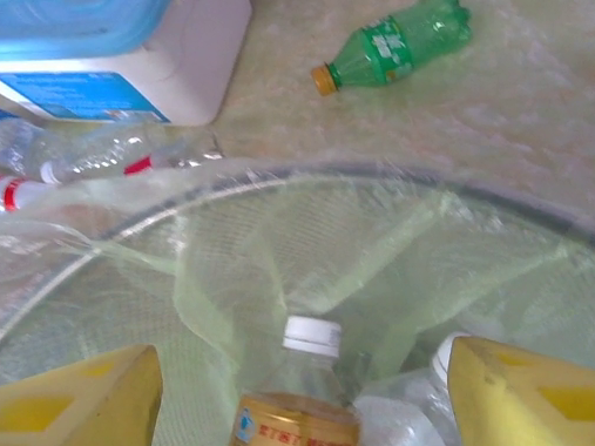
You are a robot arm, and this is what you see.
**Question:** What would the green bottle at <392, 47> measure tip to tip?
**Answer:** 16.1 centimeters.

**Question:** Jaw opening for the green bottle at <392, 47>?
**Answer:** 5.7 centimeters.

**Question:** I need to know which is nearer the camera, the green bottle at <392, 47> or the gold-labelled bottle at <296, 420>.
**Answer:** The gold-labelled bottle.

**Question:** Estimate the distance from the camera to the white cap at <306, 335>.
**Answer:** 23.3 centimeters.

